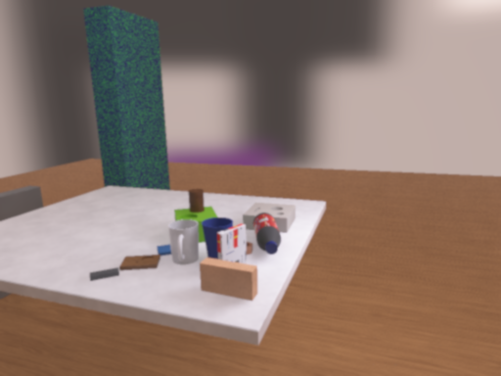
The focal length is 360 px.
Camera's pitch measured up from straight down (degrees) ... 76
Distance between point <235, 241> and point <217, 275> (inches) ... 4.6
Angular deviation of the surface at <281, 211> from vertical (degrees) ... 86
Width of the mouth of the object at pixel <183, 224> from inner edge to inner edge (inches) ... 2.7
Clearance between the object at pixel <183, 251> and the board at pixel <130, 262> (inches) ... 1.2
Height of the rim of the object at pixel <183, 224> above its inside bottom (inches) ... 3.4
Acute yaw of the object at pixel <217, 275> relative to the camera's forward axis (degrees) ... 68
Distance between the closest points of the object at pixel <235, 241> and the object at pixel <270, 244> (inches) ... 1.9
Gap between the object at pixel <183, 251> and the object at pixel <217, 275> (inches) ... 3.5
